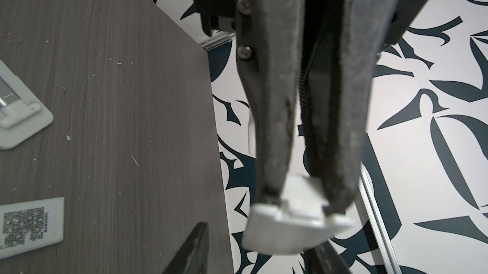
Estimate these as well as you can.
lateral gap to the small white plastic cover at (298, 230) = 1 centimetre right.
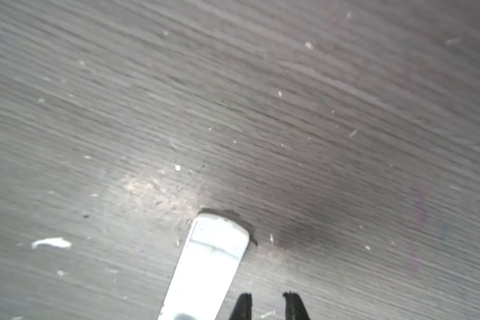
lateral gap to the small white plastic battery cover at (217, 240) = 2 centimetres left.
